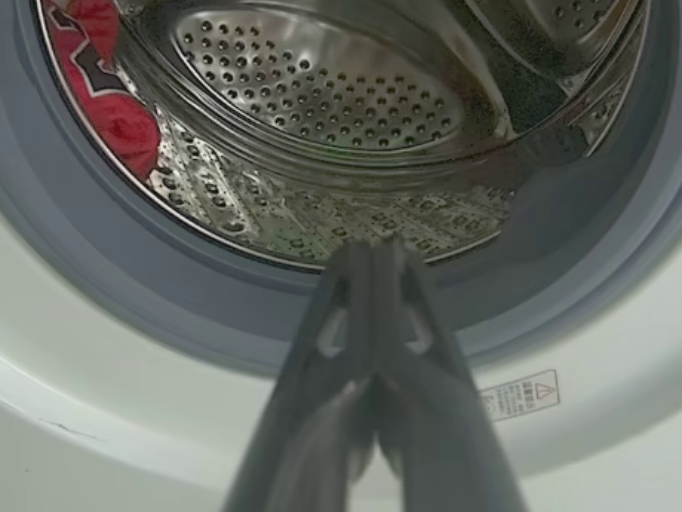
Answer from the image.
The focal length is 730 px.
**The surface at <498, 51> — depth?**
roughly 67.6 centimetres

**Is the surface at <656, 110> less than 20 centimetres out from the lens? (Y/N)**
N

**please estimate depth for the surface at <335, 61>**
roughly 70.4 centimetres

**What distance is the surface at <14, 27> from the camera at?**
roughly 34.8 centimetres

**What's the length of the vector from the surface at <49, 57> to the surface at <14, 27>?**
roughly 5.1 centimetres

**For this image, determine the depth of the surface at <561, 399>.**
roughly 39.9 centimetres

**What is the distance between the camera and the surface at <49, 57>?**
roughly 39.9 centimetres

**Depth of the surface at <283, 201> from the viewer?**
roughly 70.4 centimetres

